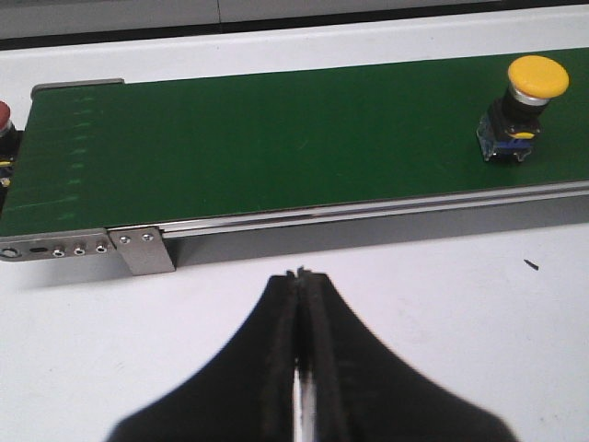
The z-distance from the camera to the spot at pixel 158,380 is 324 mm.
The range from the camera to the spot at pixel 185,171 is 345 mm.
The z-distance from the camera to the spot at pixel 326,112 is 382 mm.
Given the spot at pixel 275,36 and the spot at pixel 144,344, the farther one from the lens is the spot at pixel 275,36.
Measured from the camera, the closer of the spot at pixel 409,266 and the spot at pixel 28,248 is the spot at pixel 28,248.
